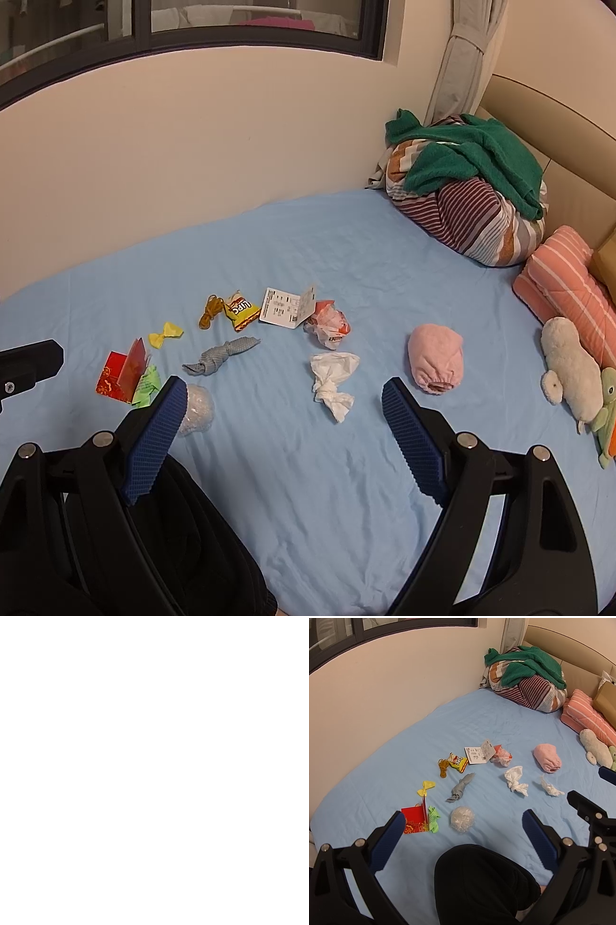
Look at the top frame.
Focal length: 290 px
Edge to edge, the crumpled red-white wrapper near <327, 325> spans 2.6 inches.
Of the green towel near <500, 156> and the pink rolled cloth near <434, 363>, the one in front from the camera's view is the pink rolled cloth.
